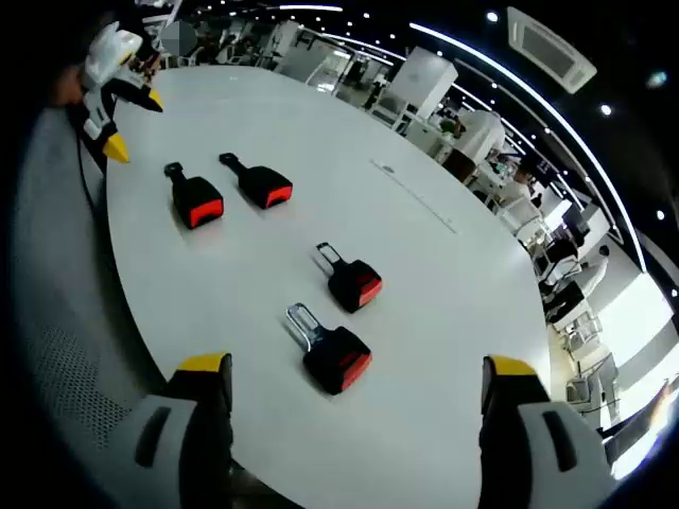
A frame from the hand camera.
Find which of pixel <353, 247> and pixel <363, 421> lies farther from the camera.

pixel <353, 247>

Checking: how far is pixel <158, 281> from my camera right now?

about 6.2 inches

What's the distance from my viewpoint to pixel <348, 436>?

about 5.5 inches

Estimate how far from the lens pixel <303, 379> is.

about 6.4 inches

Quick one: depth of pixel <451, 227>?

about 18.1 inches

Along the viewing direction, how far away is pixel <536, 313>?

about 15.7 inches

